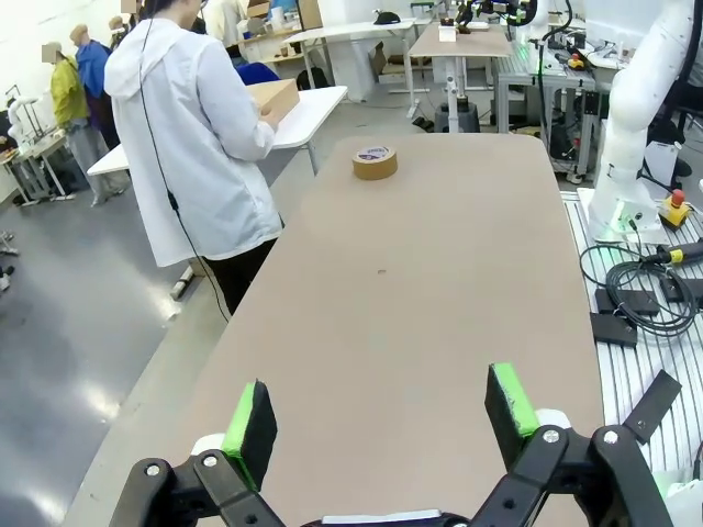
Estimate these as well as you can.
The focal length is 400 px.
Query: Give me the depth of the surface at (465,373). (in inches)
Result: Its depth is about 20.6 in.
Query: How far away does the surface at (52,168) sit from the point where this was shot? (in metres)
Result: I'd estimate 3.565 m.
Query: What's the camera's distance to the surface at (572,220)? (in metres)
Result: Somewhere near 0.941 m.
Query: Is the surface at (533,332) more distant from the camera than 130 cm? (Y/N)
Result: N.
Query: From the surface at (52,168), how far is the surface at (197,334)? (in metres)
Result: approx 3.452 m
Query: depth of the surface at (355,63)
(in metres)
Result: Its depth is about 3.647 m.
